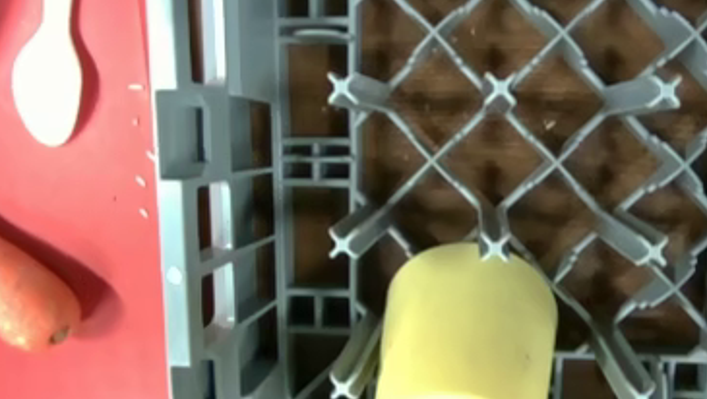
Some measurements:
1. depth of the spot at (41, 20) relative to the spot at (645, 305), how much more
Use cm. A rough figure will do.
6 centimeters.
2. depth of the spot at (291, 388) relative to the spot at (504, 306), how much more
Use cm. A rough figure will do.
8 centimeters.
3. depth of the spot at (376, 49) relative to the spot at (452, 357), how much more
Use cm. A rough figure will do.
9 centimeters.
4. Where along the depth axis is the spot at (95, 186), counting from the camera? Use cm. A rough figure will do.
33 centimeters.
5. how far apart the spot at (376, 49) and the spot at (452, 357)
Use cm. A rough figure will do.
15 centimeters.
